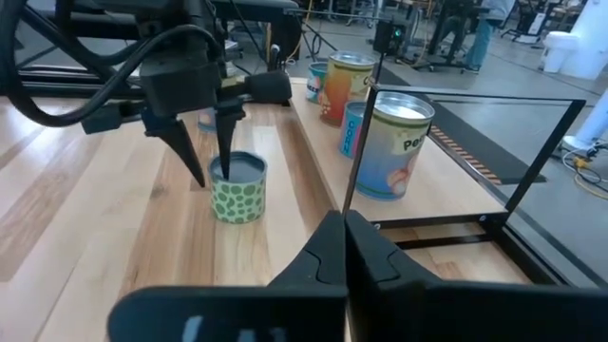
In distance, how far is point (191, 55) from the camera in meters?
0.251

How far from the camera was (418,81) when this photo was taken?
3.541 meters

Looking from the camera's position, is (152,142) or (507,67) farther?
(507,67)

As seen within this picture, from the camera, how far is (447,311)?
0.038 metres

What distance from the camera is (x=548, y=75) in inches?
165.90

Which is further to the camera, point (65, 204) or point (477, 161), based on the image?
point (477, 161)

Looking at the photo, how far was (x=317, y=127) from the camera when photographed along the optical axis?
47.1 cm

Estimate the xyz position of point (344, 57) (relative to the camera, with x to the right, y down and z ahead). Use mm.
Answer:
(54, -168, 446)

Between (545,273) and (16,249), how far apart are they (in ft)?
1.706

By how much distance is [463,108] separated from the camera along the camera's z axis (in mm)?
3148

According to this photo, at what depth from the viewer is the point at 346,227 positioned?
89 millimetres

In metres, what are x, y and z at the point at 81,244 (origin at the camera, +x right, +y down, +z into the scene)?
(-0.222, 0.069, 0.298)

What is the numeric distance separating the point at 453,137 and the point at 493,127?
1.862 feet

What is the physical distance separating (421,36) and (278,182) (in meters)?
4.385

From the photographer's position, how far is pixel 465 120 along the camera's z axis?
2900 millimetres

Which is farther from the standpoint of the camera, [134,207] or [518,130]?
[518,130]

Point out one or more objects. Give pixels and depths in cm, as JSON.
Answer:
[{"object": "green dotted label", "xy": [237, 195], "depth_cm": 32.6}]

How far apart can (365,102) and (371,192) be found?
0.139m
